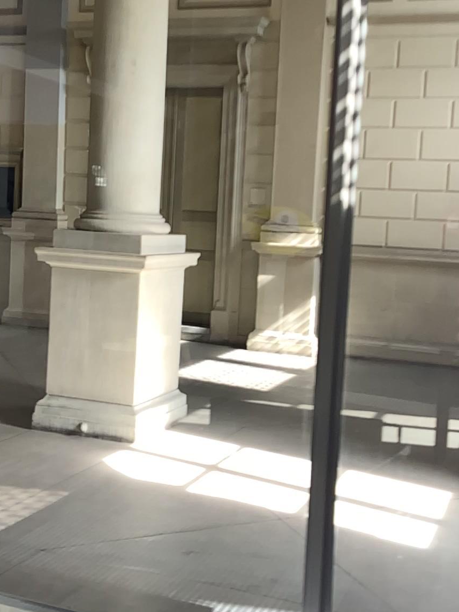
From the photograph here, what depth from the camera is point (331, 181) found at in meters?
2.29

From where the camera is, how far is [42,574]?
3.80 metres

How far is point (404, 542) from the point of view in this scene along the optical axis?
14.2 ft

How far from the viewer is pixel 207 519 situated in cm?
457

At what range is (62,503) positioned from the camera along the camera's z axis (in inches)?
186

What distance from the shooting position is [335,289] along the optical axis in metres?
2.33

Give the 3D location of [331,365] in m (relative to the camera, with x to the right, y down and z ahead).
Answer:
(0.28, 0.17, 2.33)

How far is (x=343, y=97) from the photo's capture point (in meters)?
2.25

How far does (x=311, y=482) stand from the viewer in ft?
7.84

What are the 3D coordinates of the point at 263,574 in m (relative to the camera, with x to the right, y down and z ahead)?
(0.16, 1.22, 3.90)

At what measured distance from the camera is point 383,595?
147 inches
